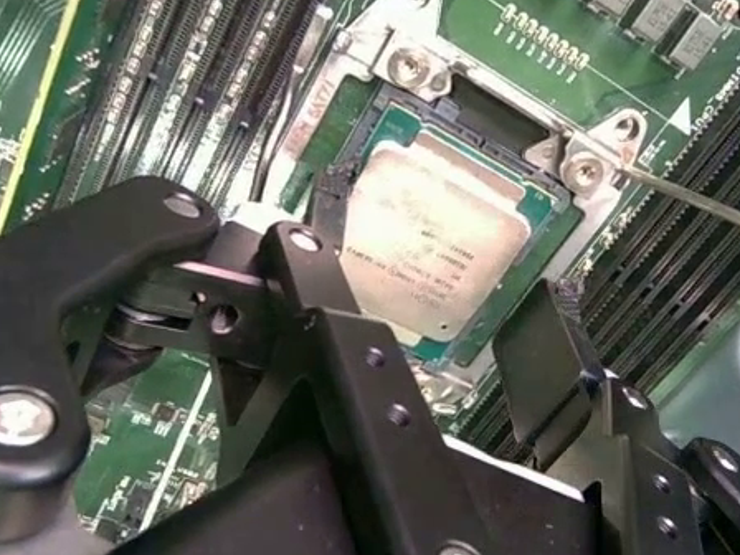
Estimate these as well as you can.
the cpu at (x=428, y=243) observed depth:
151 mm
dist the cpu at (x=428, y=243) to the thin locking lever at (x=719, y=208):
61 mm
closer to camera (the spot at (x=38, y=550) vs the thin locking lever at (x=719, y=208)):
the spot at (x=38, y=550)
